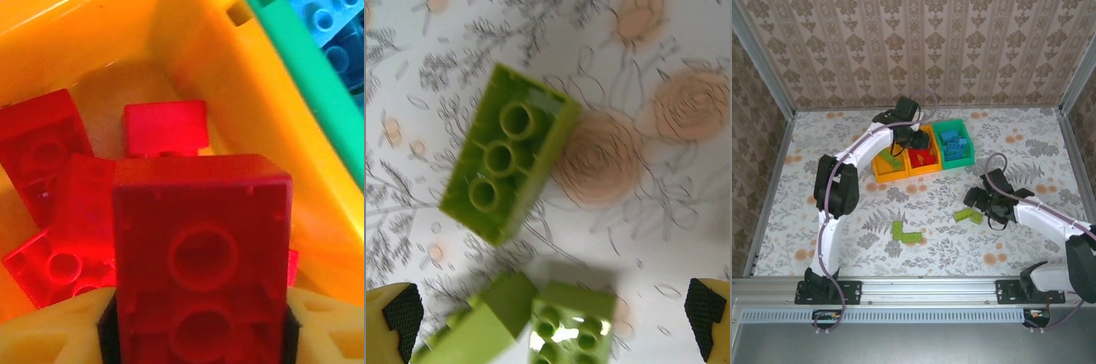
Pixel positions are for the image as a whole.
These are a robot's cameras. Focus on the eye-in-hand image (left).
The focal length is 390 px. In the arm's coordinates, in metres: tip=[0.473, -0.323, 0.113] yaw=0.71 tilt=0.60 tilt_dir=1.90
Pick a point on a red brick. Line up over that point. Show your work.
Red brick: pixel (203, 267)
Where the gripper would land: (198, 305)
Offset right in the image ≈ -0.005 m
Offset up in the image ≈ 0.013 m
Image right, in the arm's axes = (cos(yaw), sin(yaw)) = (cos(0.71), sin(0.71)) = (0.758, 0.652)
Image up, in the arm's axes = (-sin(yaw), cos(yaw)) = (-0.652, 0.758)
Move = offset right * image right + offset up * image up = -0.005 * (0.758, 0.652) + 0.013 * (-0.652, 0.758) = (-0.012, 0.007) m
Goal = tip + move = (0.473, -0.323) + (-0.012, 0.007) = (0.461, -0.316) m
Distance to move = sqrt((-0.012)^2 + 0.007^2) = 0.014 m
Lined up already (within 0.02 m)? 0.014 < 0.02, so yes
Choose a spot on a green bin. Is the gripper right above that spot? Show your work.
Green bin: pixel (335, 110)
Where the gripper would land: (198, 305)
Offset right in the image ≈ 0.046 m
Offset up in the image ≈ 0.052 m
Image right, in the arm's axes = (cos(yaw), sin(yaw)) = (cos(0.71), sin(0.71)) = (0.758, 0.652)
Image up, in the arm's axes = (-sin(yaw), cos(yaw)) = (-0.652, 0.758)
Move = offset right * image right + offset up * image up = 0.046 * (0.758, 0.652) + 0.052 * (-0.652, 0.758) = (0.001, 0.069) m
Goal = tip + move = (0.473, -0.323) + (0.001, 0.069) = (0.474, -0.254) m
Distance to move = sqrt(0.001^2 + 0.069^2) = 0.069 m
Lined up (within 0.02 m)? 0.069 >= 0.02, so no
